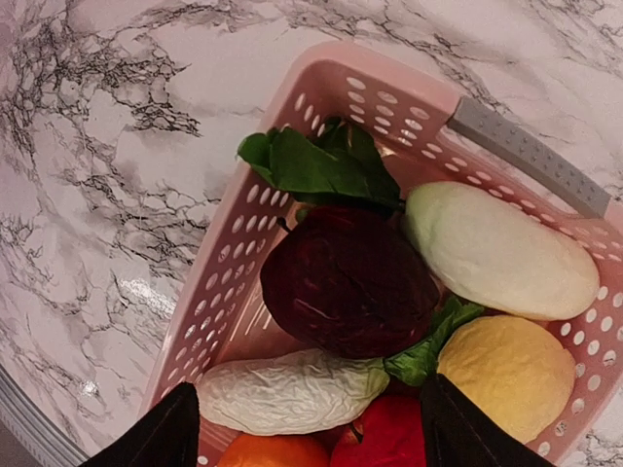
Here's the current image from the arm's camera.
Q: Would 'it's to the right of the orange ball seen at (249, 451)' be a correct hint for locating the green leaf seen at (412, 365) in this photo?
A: Yes.
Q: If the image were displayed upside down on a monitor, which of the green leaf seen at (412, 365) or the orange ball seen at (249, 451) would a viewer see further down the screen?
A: The green leaf.
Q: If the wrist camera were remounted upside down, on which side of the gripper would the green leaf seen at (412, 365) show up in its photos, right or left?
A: Left.
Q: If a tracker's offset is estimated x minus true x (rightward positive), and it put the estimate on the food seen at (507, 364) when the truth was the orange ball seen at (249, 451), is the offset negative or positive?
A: Positive.
